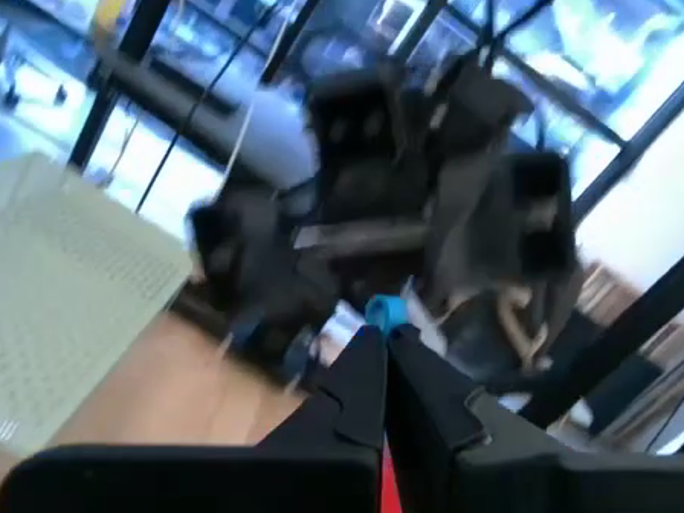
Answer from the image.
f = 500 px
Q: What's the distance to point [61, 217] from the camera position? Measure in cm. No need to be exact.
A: approx. 46 centimetres
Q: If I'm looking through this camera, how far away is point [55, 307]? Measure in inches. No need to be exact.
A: approx. 15 inches
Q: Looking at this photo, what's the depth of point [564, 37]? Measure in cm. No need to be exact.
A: approx. 277 centimetres
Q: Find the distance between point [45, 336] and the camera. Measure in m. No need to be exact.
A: approx. 0.35 metres
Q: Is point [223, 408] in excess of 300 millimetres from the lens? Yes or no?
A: yes
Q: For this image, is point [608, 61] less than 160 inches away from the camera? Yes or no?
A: yes
